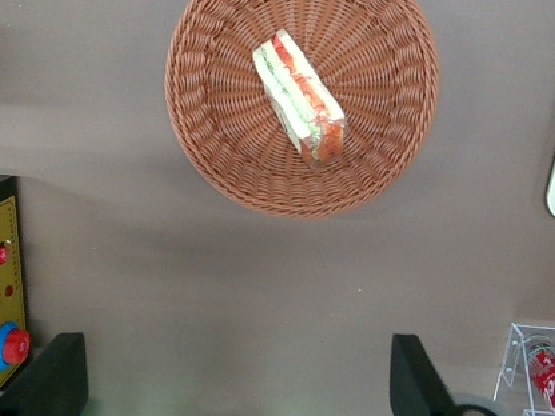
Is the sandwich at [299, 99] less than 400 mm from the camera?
no
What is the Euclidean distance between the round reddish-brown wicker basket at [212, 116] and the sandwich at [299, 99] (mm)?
It's about 140 mm.
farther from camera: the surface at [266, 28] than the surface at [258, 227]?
no
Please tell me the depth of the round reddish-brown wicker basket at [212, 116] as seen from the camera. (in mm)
About 601 mm from the camera.
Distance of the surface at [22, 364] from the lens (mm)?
The depth is 705 mm.
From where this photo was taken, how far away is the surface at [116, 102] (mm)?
I'd say 618 mm.
